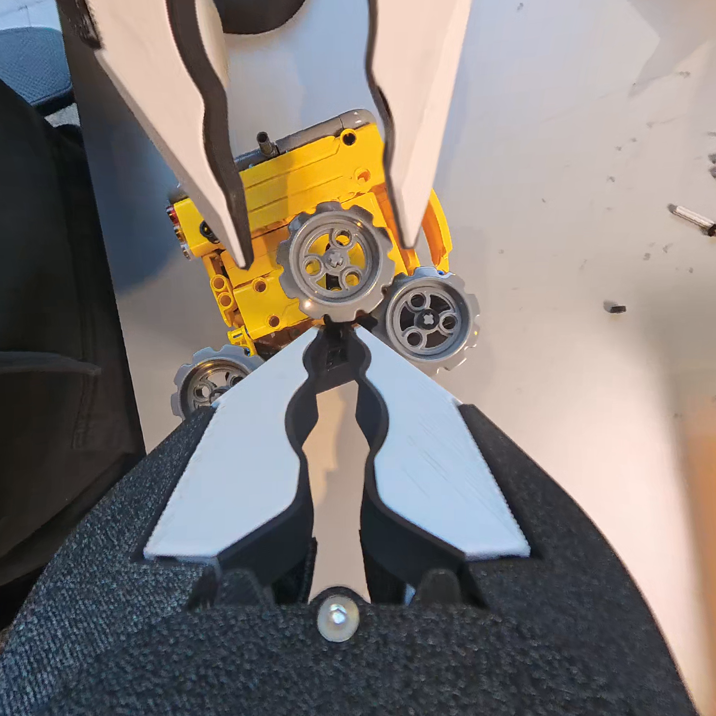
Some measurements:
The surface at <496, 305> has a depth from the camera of 26.3 cm.
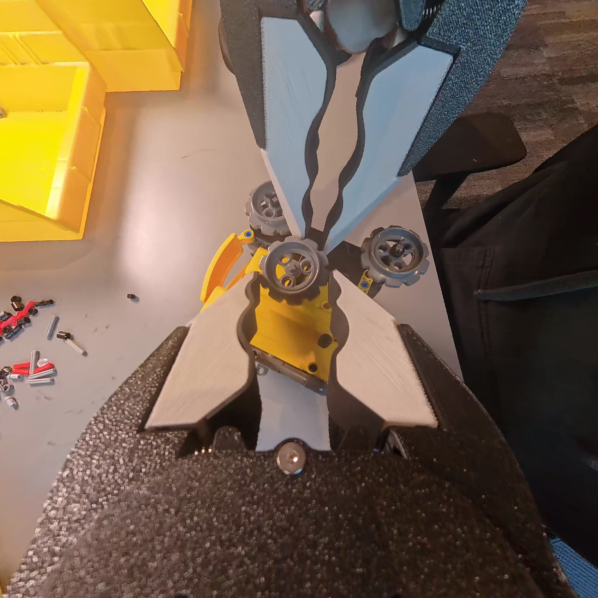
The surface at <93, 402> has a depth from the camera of 24.7 cm.
